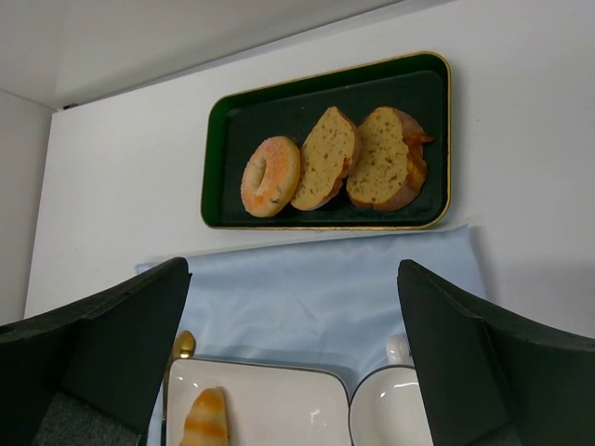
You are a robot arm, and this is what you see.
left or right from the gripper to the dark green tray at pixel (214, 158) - left
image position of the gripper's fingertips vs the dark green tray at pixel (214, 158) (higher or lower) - lower
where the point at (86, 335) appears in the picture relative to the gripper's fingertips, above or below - below
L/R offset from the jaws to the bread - left by 10.9 cm
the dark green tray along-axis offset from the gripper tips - 30.4 cm
